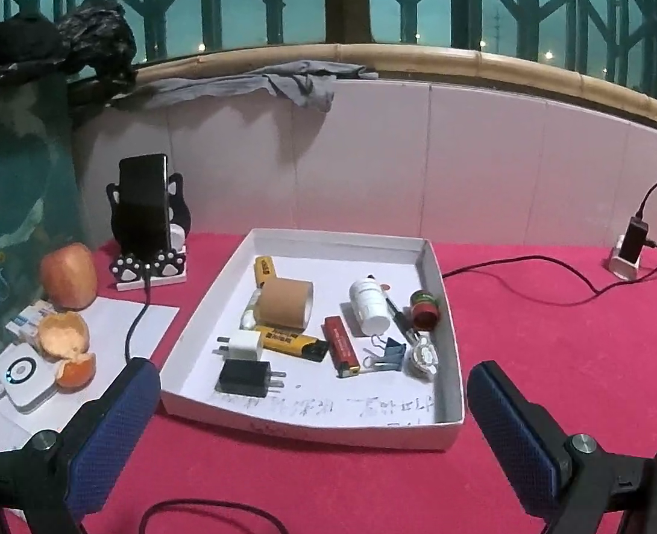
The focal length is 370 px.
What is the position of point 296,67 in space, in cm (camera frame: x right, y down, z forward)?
(-4.3, -28.0, 46.9)

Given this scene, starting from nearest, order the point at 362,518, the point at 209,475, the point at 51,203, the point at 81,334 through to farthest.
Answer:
the point at 362,518 < the point at 209,475 < the point at 81,334 < the point at 51,203

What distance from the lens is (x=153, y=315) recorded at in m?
0.41

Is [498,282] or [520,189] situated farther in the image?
[520,189]

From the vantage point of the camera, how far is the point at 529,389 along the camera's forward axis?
323 mm

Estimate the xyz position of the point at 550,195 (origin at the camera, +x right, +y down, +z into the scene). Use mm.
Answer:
(374, -118, 538)

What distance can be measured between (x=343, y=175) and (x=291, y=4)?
0.39 m

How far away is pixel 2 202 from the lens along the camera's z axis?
32.7cm

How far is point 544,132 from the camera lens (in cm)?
48.9

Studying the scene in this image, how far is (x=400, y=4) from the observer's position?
59.8 centimetres

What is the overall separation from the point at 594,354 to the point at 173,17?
0.92 metres

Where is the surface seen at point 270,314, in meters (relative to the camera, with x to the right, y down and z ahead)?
(-0.059, 0.049, 0.378)

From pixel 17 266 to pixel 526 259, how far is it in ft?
2.45

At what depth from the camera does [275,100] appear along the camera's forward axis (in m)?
0.49

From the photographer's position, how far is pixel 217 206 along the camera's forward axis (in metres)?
0.57

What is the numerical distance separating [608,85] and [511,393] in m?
0.70

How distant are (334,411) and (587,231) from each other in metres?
0.57

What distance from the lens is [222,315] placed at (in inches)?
16.36

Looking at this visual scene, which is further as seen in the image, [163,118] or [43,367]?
[163,118]

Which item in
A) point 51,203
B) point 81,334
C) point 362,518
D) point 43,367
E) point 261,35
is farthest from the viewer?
point 261,35

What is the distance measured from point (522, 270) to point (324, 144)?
0.35 m

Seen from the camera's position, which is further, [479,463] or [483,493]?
[479,463]

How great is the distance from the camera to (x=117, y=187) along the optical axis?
1.514 ft
